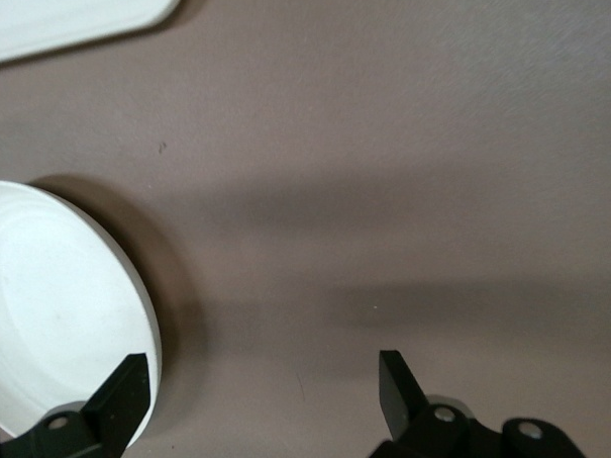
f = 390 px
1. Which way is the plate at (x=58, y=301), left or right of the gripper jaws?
Left, no doubt.
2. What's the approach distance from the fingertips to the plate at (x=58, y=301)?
Approximately 11.0 centimetres.
